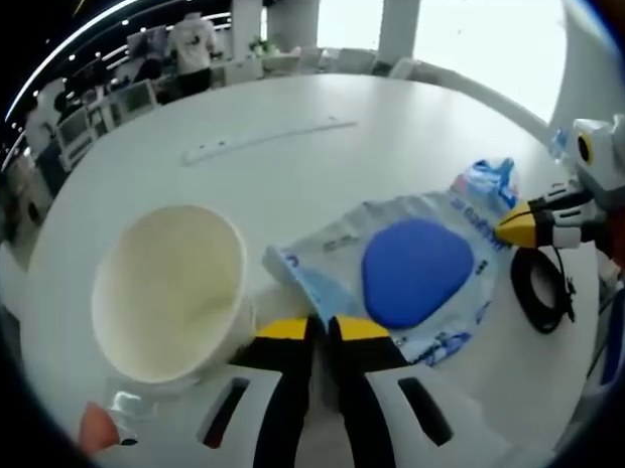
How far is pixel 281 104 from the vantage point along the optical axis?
1.354 ft

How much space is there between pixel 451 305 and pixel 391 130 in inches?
12.30

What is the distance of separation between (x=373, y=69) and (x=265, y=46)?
159.6 centimetres

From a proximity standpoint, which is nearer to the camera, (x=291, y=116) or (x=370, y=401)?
(x=370, y=401)

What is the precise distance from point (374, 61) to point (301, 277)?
2.510m

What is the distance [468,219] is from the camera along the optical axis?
0.172 metres

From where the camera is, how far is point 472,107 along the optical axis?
0.736 m

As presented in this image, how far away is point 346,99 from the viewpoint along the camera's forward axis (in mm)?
457

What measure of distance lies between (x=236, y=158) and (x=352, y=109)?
28.7 centimetres

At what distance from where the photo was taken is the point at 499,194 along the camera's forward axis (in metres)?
0.165

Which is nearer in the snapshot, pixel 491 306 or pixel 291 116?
pixel 491 306

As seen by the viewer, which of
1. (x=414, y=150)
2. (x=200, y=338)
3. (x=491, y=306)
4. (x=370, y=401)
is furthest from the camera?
(x=414, y=150)

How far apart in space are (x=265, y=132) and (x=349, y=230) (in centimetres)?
23.6

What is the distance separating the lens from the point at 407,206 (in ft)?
0.601

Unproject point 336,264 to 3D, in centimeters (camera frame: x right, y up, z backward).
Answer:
(1.6, -2.0, -14.3)

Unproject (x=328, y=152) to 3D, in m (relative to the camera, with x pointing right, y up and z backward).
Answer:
(0.020, 0.105, -0.262)

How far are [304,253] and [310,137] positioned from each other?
214 millimetres

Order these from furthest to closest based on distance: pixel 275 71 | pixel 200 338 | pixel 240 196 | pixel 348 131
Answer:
pixel 275 71 → pixel 348 131 → pixel 240 196 → pixel 200 338

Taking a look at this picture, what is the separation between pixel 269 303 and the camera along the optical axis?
135 mm

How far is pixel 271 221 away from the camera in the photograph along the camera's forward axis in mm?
182

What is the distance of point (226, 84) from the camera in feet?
6.800

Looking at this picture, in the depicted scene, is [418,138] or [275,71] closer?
[418,138]

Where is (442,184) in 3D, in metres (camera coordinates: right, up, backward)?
(0.161, 0.061, -0.227)
